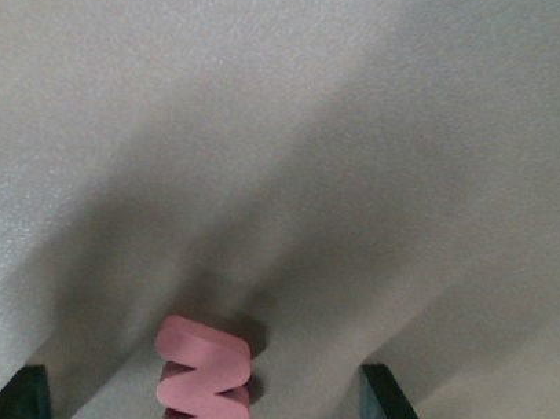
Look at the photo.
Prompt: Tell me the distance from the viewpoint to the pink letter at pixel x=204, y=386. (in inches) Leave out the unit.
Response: 5.4

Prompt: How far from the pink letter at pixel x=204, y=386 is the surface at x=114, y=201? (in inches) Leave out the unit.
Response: 2.1

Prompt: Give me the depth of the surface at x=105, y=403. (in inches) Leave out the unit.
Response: 5.7

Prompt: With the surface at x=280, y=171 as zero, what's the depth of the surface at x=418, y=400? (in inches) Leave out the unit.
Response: 0.8

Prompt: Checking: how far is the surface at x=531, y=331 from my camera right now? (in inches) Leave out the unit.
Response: 5.8

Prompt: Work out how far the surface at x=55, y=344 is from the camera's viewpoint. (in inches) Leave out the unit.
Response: 5.5

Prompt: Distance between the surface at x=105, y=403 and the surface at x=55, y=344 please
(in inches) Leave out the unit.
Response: 0.8

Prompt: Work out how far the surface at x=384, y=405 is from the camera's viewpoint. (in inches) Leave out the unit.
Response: 5.1

